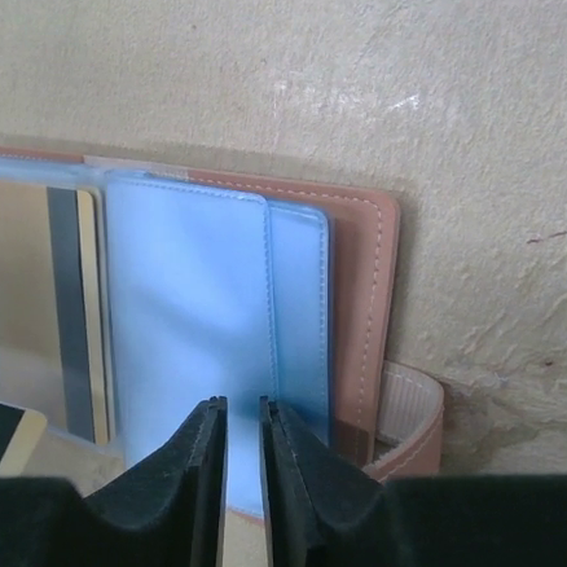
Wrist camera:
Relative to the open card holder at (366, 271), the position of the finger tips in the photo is lower.
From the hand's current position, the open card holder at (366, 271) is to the right.
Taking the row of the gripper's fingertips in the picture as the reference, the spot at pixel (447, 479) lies below it.
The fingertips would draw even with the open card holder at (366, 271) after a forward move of 1 cm.
